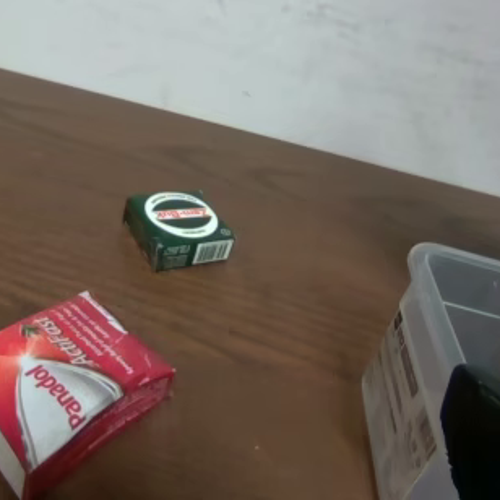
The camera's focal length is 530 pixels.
<question>30 millimetres wide hole, the green box @ x=182, y=234 pass or not</question>
<answer>nope</answer>
<question>Of the green box @ x=182, y=234 and the red Panadol box @ x=59, y=379, which is a longer way from the camera?</question>
<answer>green box</answer>
